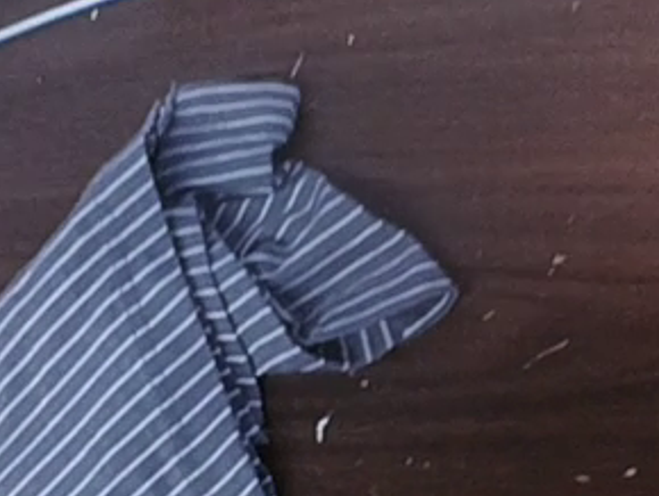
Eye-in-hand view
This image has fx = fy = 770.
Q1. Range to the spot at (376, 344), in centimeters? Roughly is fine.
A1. 21 cm.

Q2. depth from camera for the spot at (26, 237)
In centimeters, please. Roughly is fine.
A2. 27 cm.

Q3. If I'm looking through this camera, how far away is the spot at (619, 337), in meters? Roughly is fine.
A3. 0.19 m.

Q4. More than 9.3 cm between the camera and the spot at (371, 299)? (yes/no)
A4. Yes.

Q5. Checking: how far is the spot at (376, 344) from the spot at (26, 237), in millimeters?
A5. 147 mm.

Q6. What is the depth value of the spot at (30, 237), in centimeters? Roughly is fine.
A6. 27 cm.

